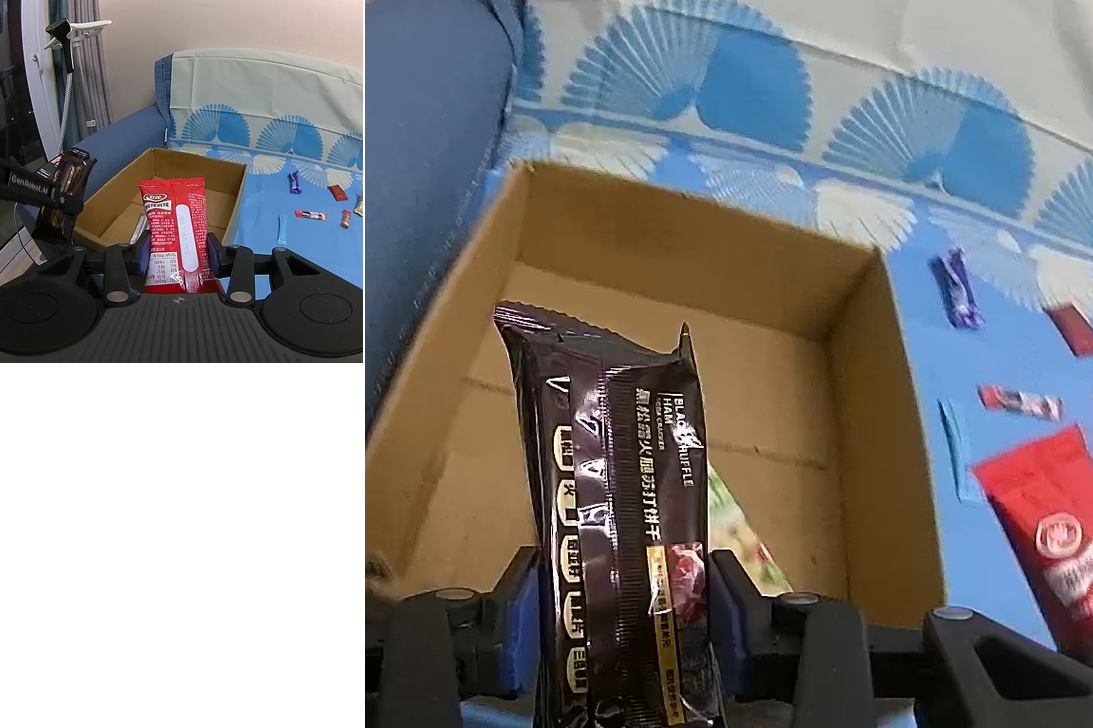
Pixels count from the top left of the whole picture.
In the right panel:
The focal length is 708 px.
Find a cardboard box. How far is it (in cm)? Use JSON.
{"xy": [885, 424], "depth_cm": 41.7}
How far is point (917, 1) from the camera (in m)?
0.623
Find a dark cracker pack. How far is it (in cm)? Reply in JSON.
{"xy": [624, 520], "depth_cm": 14.0}
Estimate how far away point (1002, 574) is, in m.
0.466
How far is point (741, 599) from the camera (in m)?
0.113
